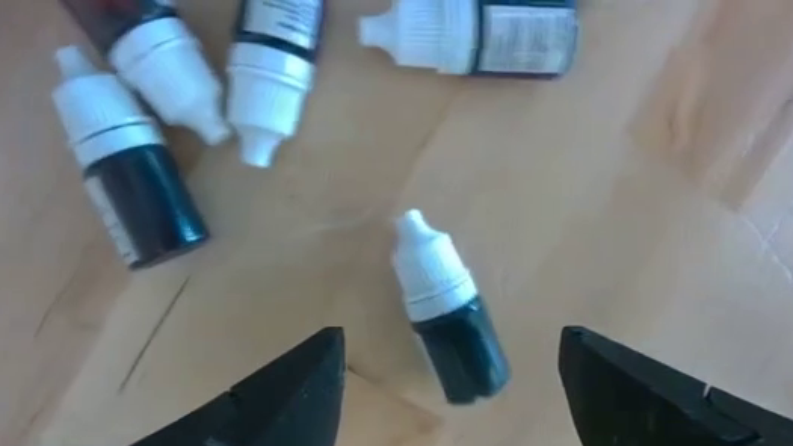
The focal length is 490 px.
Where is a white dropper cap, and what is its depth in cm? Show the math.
Location: (425, 30)
Edges: (360, 37), (475, 37)
Size in pixels = 475 - 360 = 115 px
Real size ≈ 2.6 cm
Depth = focal length · real size / size in pixels = 490 · 2.6 / 115 = 11.1 cm
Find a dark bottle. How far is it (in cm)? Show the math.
Location: (136, 189)
Edges: (66, 48), (171, 256)
Size in pixels = √((171 - 66)² + (256 - 48)²) = 233 px
Real size ≈ 4.9 cm
Depth = focal length · real size / size in pixels = 490 · 4.9 / 233 = 10.3 cm
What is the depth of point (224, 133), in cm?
11.0
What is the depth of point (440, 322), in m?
0.118
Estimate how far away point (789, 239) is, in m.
0.146
